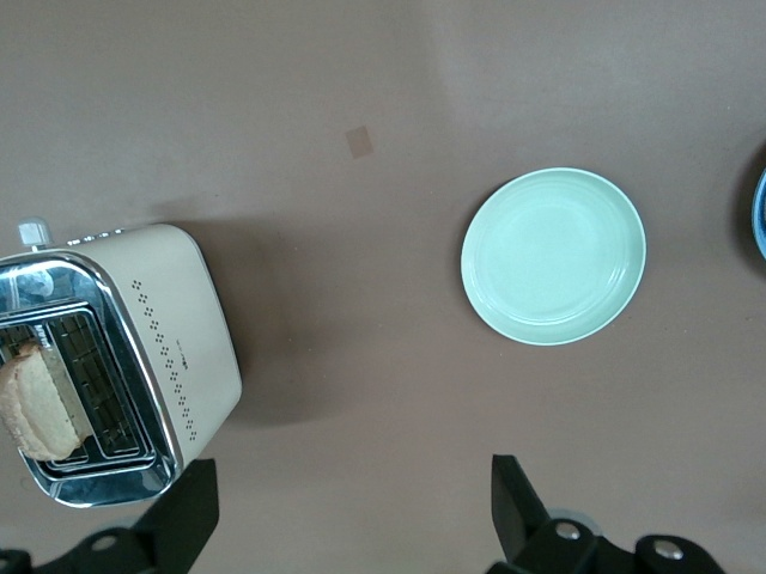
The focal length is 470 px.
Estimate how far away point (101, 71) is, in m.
0.50
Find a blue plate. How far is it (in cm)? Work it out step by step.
Location: (554, 257)
Opposite edges: (487, 322), (619, 190)
Span in the image = sqrt((619 - 487)**2 + (322 - 190)**2) = 187 px
True span ~ 20.0 cm
Depth = focal length * true span / span in the image = 470 * 20.0 / 187 = 50.3 cm
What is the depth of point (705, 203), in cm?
50.4
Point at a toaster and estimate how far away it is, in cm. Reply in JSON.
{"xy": [121, 301], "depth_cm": 39.1}
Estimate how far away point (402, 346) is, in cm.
57.4
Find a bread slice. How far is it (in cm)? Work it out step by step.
Location: (41, 409)
Opposite edges: (16, 356), (62, 458)
Span in the image = sqrt((62 - 16)**2 + (458 - 356)**2) = 112 px
True span ~ 9.6 cm
Depth = focal length * true span / span in the image = 470 * 9.6 / 112 = 40.3 cm
